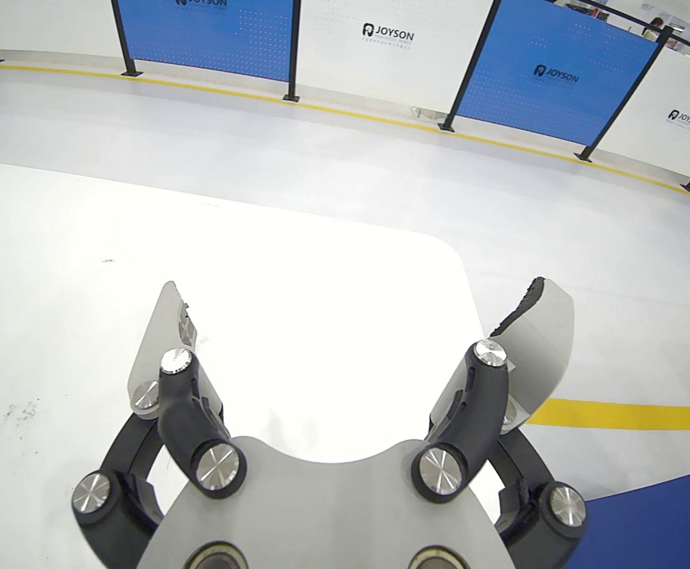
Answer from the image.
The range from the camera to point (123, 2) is 1.91 m.
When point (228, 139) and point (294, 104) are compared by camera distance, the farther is point (294, 104).
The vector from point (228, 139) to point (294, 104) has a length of 0.82 m.
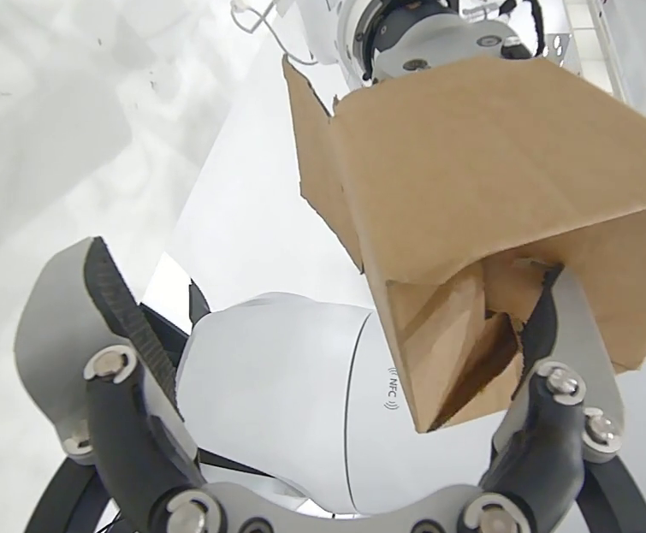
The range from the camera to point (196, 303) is 1.01 m.
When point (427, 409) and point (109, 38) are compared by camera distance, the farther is point (109, 38).
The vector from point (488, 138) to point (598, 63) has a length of 7.98 m.
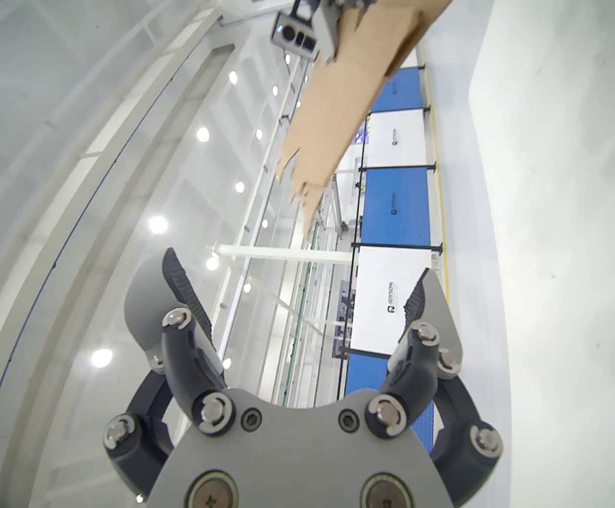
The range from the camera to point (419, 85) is 4.03 m.
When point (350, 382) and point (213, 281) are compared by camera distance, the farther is point (213, 281).
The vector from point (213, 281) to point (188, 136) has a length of 2.91 m.
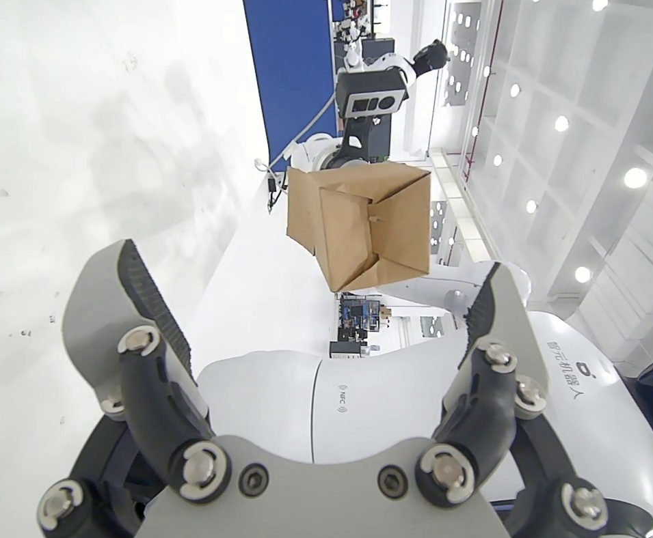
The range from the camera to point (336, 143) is 0.46 m.
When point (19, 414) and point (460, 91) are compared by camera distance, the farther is point (460, 91).
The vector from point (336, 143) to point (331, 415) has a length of 0.38 m.
